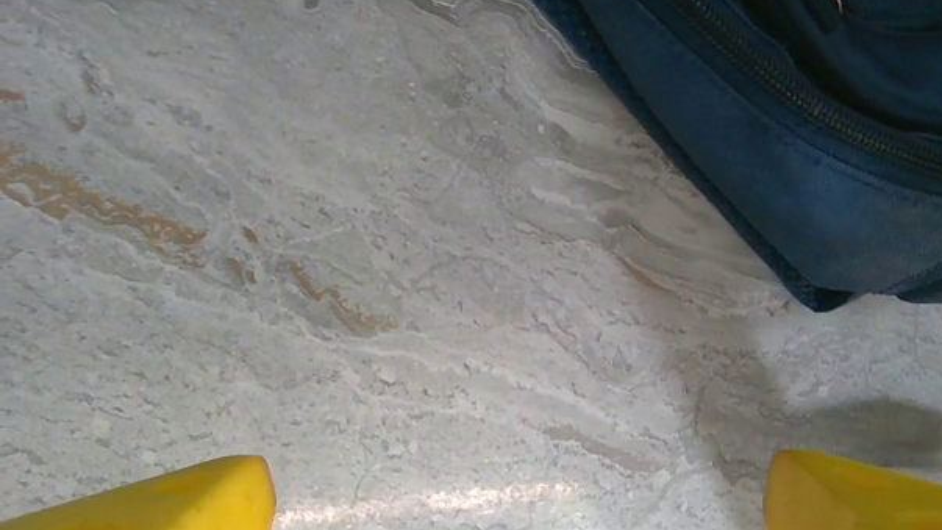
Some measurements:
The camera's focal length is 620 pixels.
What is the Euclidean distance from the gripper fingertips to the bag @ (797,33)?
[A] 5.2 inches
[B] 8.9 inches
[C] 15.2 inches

[A] 5.2 inches

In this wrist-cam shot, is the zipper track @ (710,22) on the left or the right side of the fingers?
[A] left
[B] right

[B] right

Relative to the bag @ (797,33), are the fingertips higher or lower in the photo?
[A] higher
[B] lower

[B] lower

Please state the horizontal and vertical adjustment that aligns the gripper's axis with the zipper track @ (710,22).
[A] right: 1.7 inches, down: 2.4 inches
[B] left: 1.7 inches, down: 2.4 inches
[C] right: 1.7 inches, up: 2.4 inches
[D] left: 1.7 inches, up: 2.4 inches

[C] right: 1.7 inches, up: 2.4 inches

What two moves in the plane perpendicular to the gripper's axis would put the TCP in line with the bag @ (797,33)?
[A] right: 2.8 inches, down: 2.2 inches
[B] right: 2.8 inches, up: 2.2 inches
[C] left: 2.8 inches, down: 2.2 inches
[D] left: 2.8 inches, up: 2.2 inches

[B] right: 2.8 inches, up: 2.2 inches

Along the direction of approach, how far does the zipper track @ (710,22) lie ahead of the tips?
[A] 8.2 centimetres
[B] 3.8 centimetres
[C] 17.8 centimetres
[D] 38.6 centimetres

[A] 8.2 centimetres

